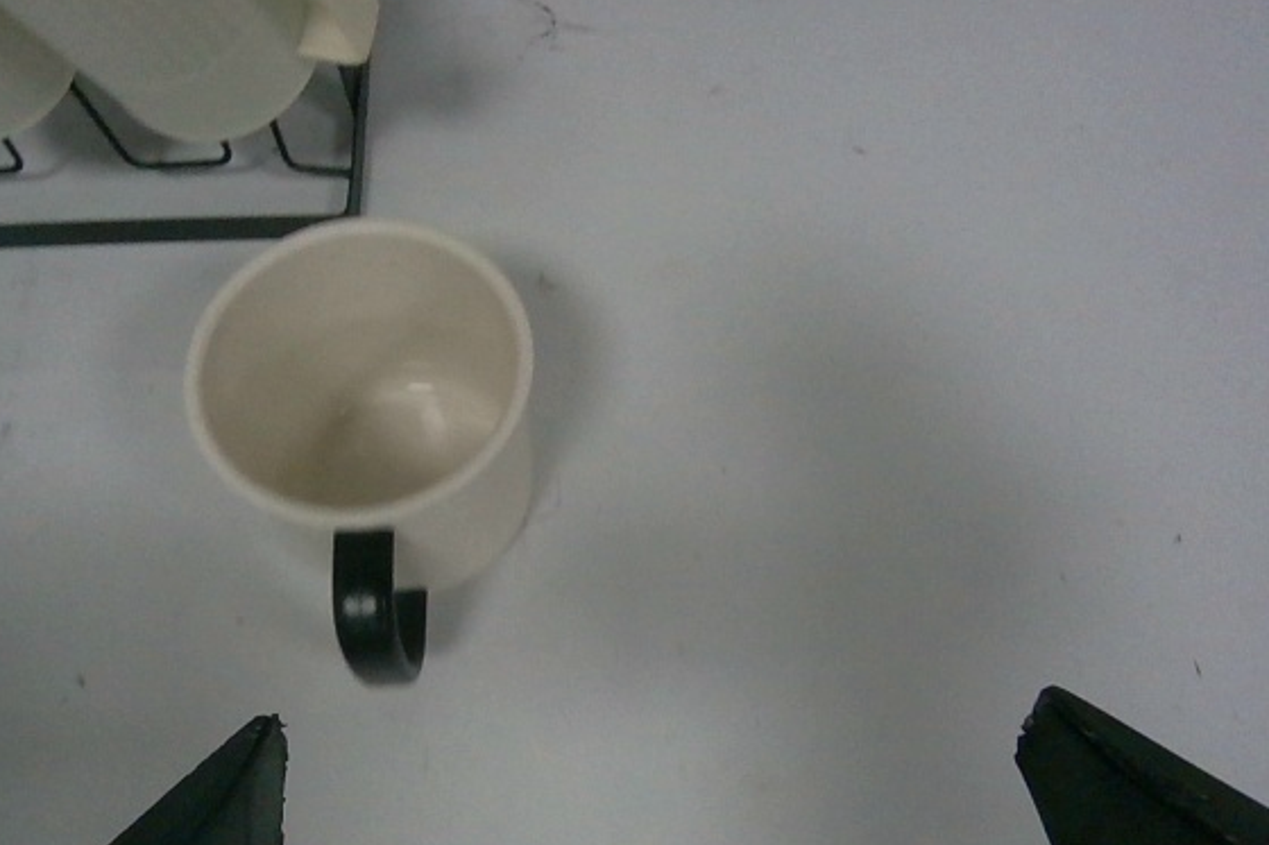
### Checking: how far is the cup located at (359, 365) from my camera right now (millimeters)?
Approximately 326 mm.

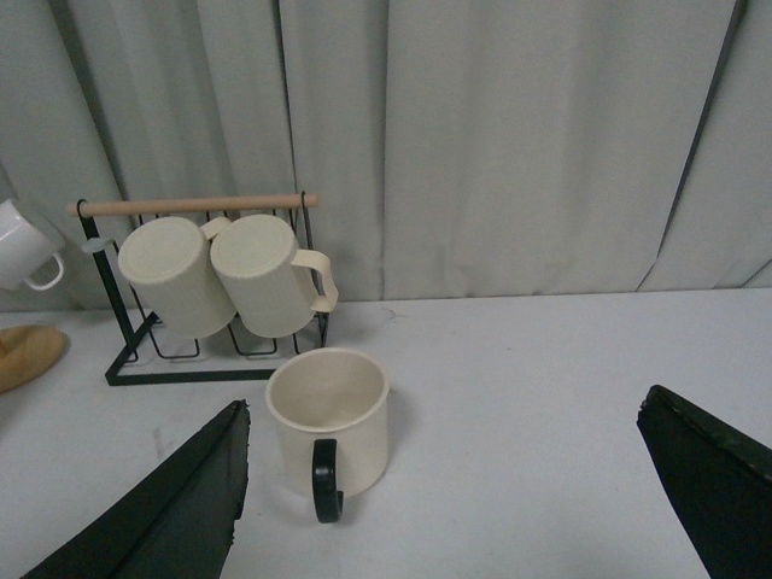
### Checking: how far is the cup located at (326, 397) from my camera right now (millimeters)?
Approximately 440 mm.

